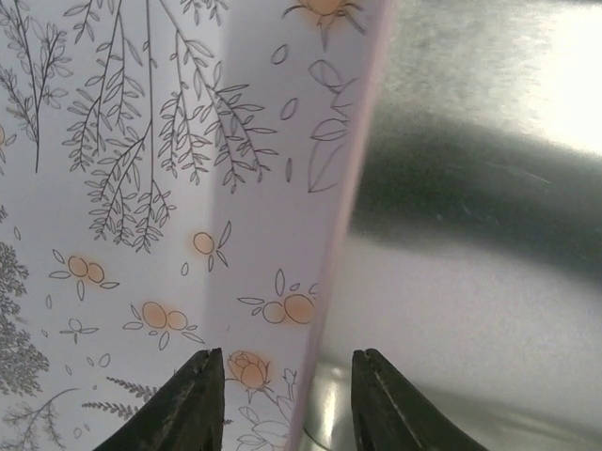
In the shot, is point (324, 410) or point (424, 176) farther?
point (324, 410)

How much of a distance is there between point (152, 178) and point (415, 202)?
0.088 m

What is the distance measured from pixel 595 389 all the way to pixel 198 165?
154mm

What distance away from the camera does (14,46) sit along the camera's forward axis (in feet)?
0.424

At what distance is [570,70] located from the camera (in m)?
0.107

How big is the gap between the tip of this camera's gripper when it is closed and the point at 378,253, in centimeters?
5.6

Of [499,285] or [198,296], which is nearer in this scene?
[499,285]

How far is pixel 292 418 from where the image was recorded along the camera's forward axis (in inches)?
6.79

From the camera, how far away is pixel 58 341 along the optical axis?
0.180 m

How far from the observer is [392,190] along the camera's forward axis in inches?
5.00

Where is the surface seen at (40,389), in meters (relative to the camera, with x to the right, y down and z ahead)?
(-0.131, 0.082, 0.196)

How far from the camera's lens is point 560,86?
0.109 metres

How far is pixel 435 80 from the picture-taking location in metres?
0.113

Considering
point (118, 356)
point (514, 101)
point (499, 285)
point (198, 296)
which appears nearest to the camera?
point (514, 101)

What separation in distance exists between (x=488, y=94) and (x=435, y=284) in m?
0.060

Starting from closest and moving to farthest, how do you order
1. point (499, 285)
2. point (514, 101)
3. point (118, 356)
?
point (514, 101) → point (499, 285) → point (118, 356)

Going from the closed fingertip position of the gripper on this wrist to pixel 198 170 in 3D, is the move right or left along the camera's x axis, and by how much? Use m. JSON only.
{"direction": "left", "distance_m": 0.031}

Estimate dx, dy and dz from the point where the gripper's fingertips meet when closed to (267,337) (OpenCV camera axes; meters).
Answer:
(-0.010, 0.009, 0.063)

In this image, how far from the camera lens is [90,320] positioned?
0.563 ft

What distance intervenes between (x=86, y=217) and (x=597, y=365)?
187 millimetres

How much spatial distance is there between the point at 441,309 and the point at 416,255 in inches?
0.88

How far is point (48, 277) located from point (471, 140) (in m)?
0.169

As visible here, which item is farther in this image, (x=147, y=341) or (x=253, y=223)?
(x=147, y=341)

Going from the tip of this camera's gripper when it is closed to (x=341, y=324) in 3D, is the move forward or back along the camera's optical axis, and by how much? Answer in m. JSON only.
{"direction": "forward", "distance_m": 0.054}

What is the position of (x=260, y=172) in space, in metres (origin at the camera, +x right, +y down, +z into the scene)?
(-0.013, -0.017, 0.132)

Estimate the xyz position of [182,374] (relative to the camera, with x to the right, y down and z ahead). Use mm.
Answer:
(-23, 29, 77)

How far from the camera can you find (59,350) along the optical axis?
0.183m
